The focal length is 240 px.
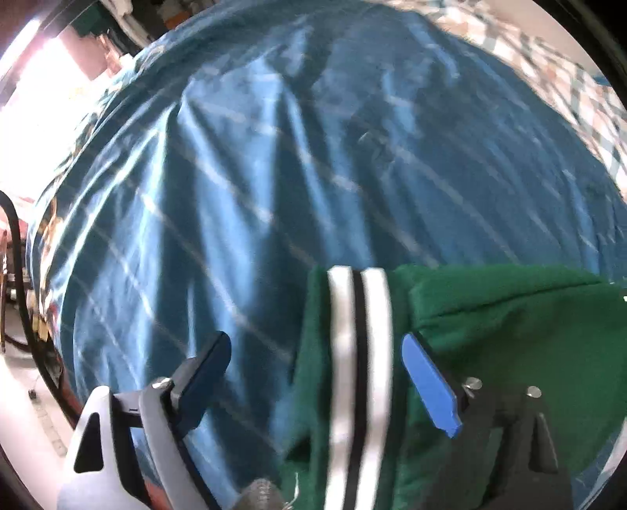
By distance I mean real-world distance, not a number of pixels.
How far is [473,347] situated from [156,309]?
0.249 metres

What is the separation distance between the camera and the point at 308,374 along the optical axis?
145mm

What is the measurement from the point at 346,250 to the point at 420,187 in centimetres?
8.4

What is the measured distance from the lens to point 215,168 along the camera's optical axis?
189mm

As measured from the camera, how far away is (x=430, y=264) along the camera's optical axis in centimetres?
16.6

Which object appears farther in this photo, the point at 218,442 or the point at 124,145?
the point at 124,145

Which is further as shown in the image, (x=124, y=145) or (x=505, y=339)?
(x=124, y=145)

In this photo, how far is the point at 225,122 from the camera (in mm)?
198

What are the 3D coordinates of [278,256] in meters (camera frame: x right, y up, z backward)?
(-0.025, 0.006, -0.168)

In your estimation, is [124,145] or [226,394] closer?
[226,394]

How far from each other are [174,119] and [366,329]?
29.6 centimetres

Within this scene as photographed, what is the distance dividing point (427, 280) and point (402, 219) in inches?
2.00

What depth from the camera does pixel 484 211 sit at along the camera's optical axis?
170 millimetres

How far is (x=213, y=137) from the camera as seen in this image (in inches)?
7.72

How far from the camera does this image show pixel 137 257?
18.1 cm

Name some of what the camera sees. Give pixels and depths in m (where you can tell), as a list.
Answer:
- checked quilt (568, 90)
- green garment (509, 314): 0.137 m
- black cable (15, 255)
- floor (23, 411)
- blue striped bedcover (274, 176): 0.179 m
- white-and-black striped cuff (359, 353): 0.144 m

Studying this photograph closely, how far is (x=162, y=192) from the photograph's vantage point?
0.189 m

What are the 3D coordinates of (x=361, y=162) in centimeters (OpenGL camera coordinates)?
(3.8, 8.3, -18.2)
